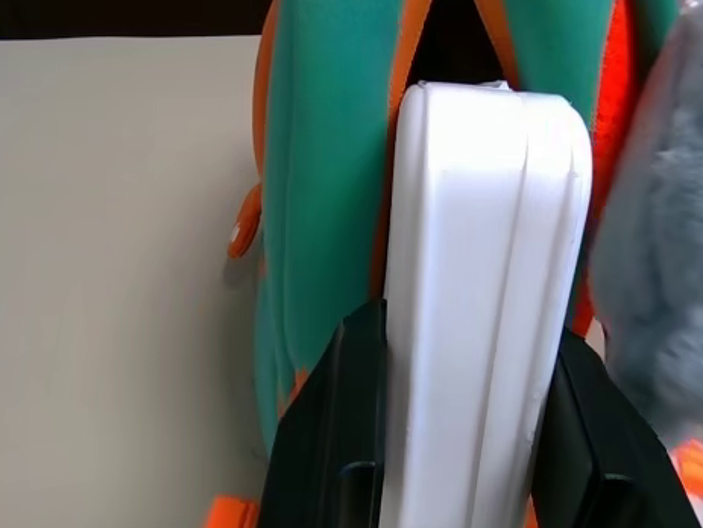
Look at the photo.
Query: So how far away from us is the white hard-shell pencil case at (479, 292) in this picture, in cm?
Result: 9.3 centimeters
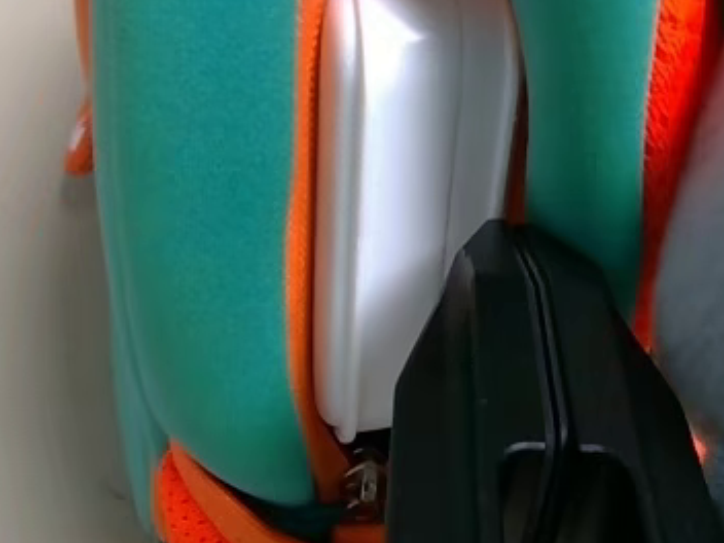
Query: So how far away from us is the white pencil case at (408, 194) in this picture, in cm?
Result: 12.0 centimeters
